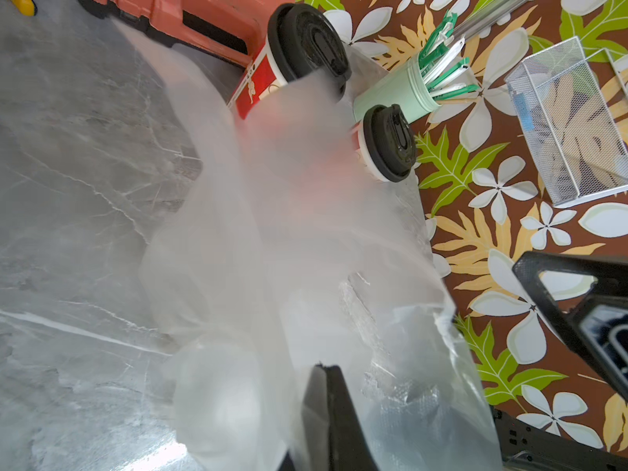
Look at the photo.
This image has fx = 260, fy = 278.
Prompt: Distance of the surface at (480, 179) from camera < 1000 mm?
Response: yes

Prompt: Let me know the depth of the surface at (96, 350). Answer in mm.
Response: approximately 242 mm

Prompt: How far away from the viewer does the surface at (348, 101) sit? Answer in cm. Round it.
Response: approximately 58 cm

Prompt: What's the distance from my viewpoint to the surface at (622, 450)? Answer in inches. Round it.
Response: approximately 20 in

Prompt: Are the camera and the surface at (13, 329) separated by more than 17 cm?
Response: yes

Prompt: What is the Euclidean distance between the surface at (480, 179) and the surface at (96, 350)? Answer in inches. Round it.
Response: approximately 31 in

